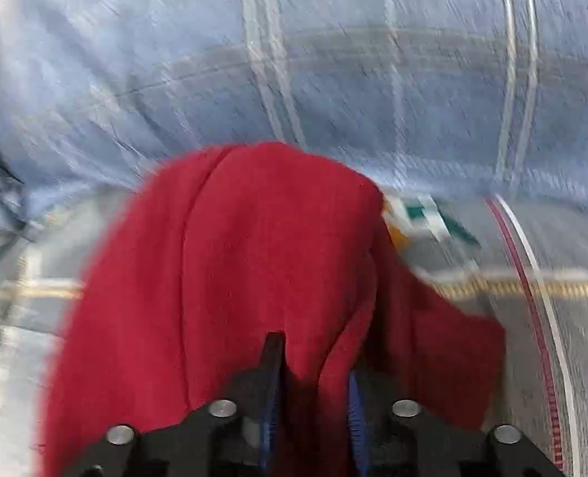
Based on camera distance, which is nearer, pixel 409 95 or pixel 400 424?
pixel 400 424

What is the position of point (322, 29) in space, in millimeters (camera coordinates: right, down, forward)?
(16, -128, 181)

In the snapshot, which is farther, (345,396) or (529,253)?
(529,253)

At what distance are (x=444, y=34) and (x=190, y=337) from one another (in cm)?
20.4

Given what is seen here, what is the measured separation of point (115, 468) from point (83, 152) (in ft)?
1.052

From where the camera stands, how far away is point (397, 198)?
230 millimetres

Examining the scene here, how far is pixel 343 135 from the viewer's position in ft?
0.742

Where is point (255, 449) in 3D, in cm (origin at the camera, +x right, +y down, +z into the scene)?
(-0.9, 4.7, 6.6)

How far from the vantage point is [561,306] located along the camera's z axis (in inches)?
5.54

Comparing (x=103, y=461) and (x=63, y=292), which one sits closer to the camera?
(x=103, y=461)

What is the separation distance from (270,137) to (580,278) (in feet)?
0.753

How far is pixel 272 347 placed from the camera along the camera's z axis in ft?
0.330

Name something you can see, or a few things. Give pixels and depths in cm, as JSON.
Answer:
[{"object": "blue plaid pillow", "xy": [358, 32], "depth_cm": 17.6}]

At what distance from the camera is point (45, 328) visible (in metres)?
0.238

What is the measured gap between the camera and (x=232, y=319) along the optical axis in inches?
4.43

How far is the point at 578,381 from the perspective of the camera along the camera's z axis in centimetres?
11.2

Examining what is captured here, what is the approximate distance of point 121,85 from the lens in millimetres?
235

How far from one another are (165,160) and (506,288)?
27.7 centimetres
